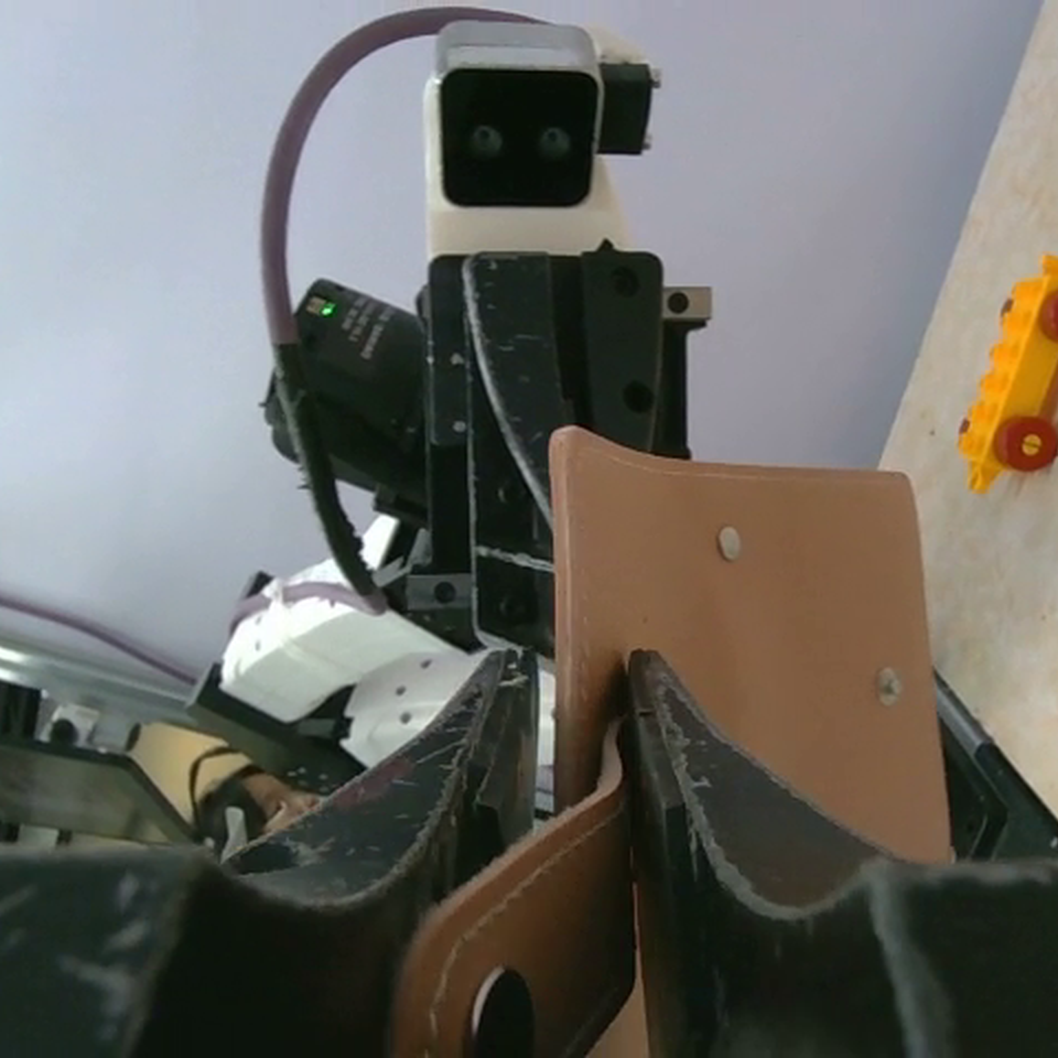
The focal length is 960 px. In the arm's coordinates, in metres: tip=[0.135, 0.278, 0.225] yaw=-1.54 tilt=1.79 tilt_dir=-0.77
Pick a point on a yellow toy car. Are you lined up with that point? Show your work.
Yellow toy car: pixel (1052, 309)
Spot straight below the gripper: right of the image
Gap right in the image ≈ 0.178 m (as if seen from straight overhead; perspective puts the point's pixel left of the landing spot)
Gap up in the image ≈ 0.305 m
Image right, in the arm's axes = (cos(yaw), sin(yaw)) = (cos(-1.54), sin(-1.54)) = (0.031, -1.000)
Image up, in the arm's axes = (-sin(yaw), cos(yaw)) = (1.000, 0.031)
Move = gap right × image right + gap up × image up = 0.178 × (0.031, -1.000) + 0.305 × (1.000, 0.031) = (0.311, -0.169) m
New position = tip + move = (0.135, 0.278) + (0.311, -0.169) = (0.446, 0.109) m
Length of the move = √(0.311² + (-0.169)²) = 0.354 m
Lined up (within 0.02 m)? 0.354 ≥ 0.02, so no
